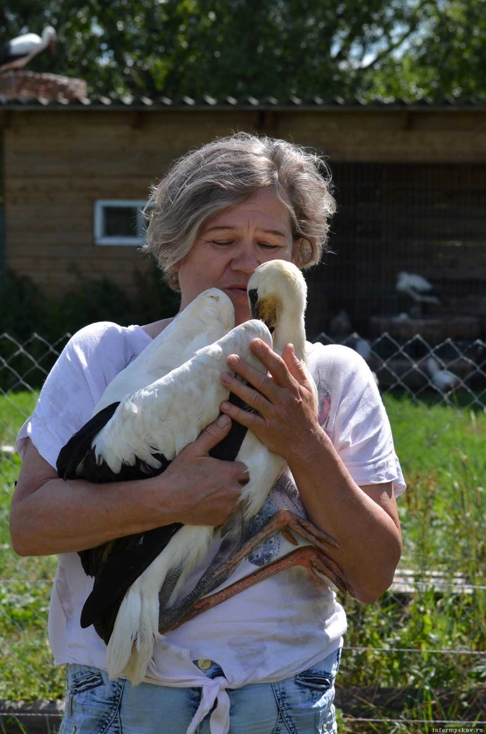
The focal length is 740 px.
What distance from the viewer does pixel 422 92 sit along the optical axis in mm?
24891

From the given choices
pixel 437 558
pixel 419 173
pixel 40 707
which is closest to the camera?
pixel 40 707

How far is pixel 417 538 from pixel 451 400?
238 inches

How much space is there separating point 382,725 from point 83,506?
2.20 m

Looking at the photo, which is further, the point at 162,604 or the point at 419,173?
the point at 419,173

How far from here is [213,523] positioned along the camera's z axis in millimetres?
1990

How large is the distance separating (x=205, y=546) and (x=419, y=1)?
23041 millimetres

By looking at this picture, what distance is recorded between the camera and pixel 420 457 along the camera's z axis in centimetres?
598

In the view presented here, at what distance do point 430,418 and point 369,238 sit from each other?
280 inches

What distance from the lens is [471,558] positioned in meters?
3.85

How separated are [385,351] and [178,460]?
376 inches

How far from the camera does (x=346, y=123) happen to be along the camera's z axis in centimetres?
1106

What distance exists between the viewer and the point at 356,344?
10094 mm

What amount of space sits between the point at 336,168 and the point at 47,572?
10020 mm

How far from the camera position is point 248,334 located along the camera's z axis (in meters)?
2.15

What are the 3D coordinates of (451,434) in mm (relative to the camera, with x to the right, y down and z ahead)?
(1875, 611, 6703)

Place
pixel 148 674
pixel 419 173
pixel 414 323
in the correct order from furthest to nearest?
pixel 419 173 > pixel 414 323 > pixel 148 674

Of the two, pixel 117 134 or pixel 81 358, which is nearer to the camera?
pixel 81 358

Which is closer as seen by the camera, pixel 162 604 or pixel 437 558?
pixel 162 604

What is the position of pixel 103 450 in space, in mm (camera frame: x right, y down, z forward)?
(-383, 231, 2045)

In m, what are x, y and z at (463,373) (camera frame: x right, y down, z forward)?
(3.15, 0.10, 10.62)

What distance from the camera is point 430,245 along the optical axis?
14.0 m

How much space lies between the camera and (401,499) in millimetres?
4801
